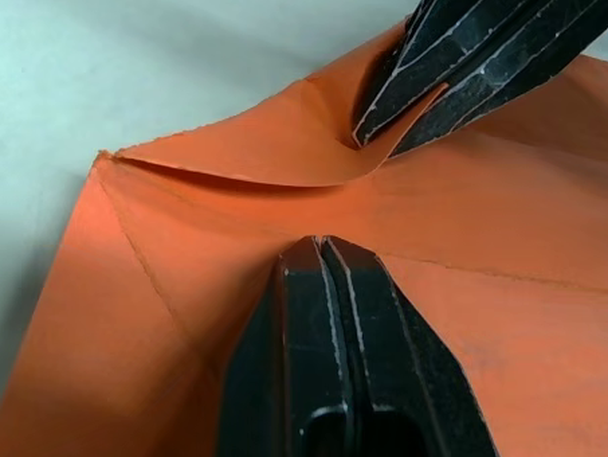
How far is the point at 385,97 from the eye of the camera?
0.106 metres

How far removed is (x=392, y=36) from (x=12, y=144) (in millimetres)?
79

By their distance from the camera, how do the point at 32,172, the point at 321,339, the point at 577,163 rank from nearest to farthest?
the point at 321,339, the point at 32,172, the point at 577,163

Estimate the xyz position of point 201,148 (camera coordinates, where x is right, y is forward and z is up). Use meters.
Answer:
(-0.020, 0.104, 0.016)

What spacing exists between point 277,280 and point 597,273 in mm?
79

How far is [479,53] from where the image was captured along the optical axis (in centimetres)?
10.4

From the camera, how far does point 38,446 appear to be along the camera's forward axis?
7.1 centimetres

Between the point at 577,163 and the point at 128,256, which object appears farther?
the point at 577,163

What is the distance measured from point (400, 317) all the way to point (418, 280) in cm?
3.6

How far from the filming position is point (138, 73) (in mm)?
113

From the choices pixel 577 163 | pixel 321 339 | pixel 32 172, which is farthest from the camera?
pixel 577 163

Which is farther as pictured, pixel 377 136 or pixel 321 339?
pixel 377 136

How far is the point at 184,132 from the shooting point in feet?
0.362

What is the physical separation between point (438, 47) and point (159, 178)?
0.059 m

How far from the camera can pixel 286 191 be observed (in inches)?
4.18

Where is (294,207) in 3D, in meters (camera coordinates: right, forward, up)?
(-0.002, 0.105, 0.004)

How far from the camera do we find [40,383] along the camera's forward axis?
0.074 meters

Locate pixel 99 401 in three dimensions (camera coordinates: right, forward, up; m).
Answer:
(-0.030, 0.076, -0.025)

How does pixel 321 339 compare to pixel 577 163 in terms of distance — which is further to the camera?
pixel 577 163

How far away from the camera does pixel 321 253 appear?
84mm

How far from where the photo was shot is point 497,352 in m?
0.100

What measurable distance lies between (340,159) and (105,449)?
0.070 meters

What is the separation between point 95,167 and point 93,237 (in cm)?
1.6
